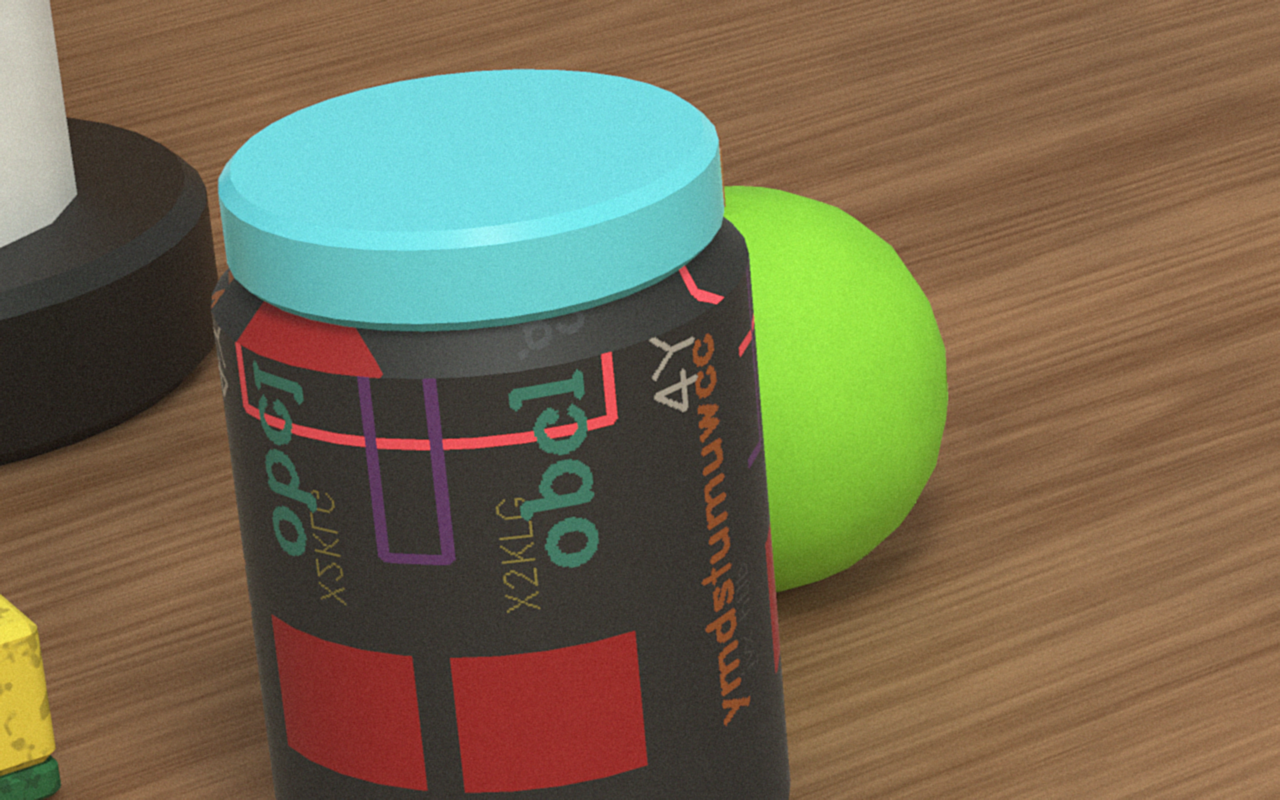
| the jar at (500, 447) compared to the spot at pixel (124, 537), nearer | The jar at (500, 447). |
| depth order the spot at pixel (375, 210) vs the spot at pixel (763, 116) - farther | The spot at pixel (763, 116). |
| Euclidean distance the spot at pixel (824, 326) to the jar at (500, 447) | 12.0 cm. |
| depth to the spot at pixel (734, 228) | 63.4 cm. |
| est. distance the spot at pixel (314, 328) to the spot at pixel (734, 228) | 7.0 cm. |
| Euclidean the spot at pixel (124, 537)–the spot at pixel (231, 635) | 5.1 cm. |
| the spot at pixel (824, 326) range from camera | 70.3 cm. |
